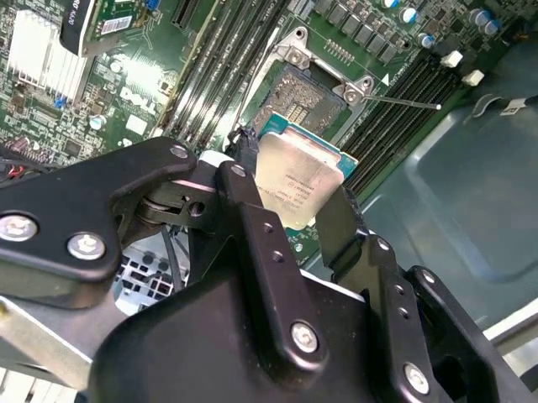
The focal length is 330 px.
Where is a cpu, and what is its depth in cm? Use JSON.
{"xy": [301, 180], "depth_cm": 15.3}
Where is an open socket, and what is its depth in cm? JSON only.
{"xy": [306, 93], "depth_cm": 23.0}
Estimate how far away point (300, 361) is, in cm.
5.8
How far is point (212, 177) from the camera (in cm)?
11.4
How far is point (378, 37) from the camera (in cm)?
20.9
